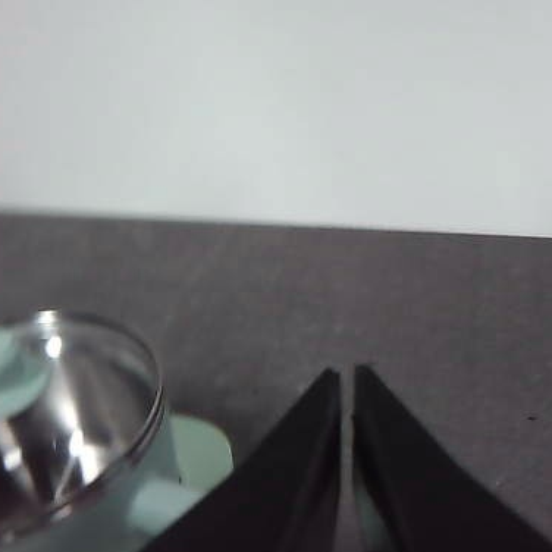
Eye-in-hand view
the lid lateral side: left
TCP to the lid along tool axis (cm): 20.7
